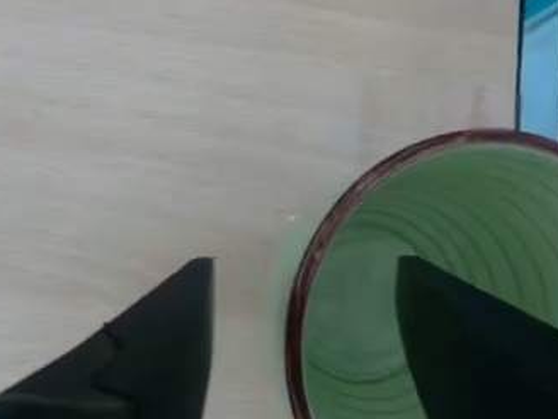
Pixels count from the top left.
what sideways move puts the gripper in line with the green mug at x=485, y=201? [cm]
4.7 centimetres right.
Forward gap along the gripper's pointing direction between gripper tips and the green mug at x=485, y=201? [cm]
3.2 centimetres.
